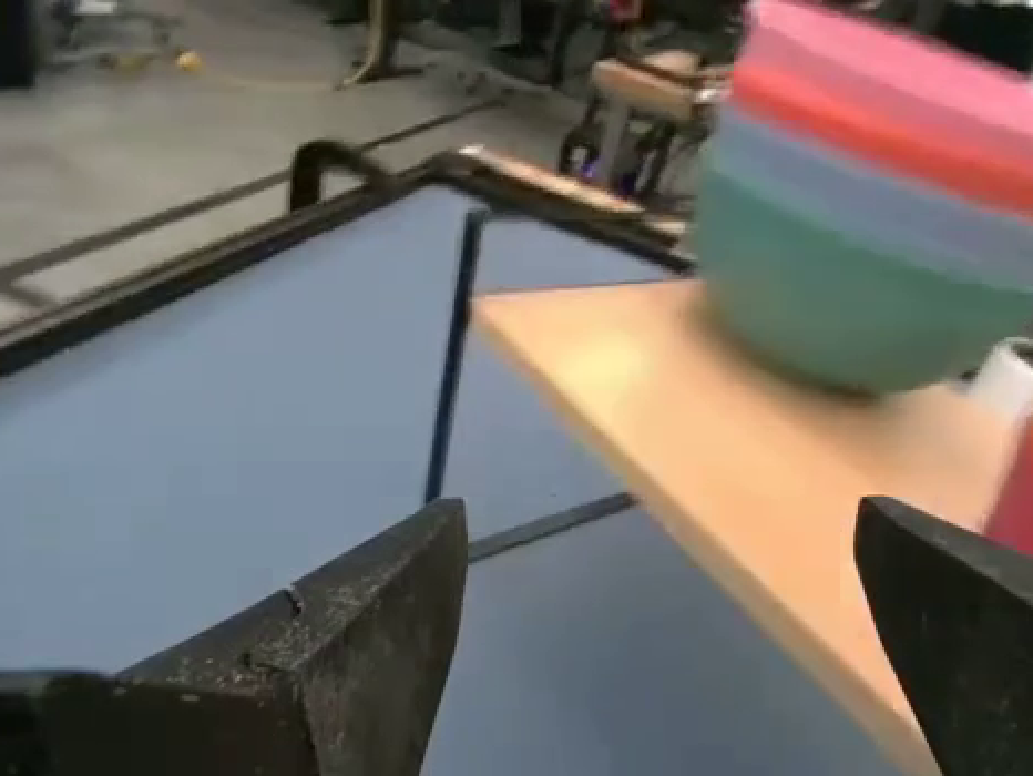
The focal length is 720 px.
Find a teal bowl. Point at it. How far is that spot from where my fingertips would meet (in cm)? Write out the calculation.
Where the fingertips would meet: pixel (665, 532), depth ≈ 11.0 cm
Teal bowl: pixel (874, 322), depth ≈ 24.9 cm
Forward = object depth - fingertip depth = 24.9 - 11.0 = 13.9 cm
Right of the fingertips ≈ 8.6 cm
Down from the fingertips ≈ -4.8 cm
Straight-line distance = √(forward² + right² + down²) = √(13.9² + 8.6² + (-4.8)²) = 17.0 cm
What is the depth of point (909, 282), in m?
0.234
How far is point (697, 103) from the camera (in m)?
1.900
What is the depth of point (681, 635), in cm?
36.3
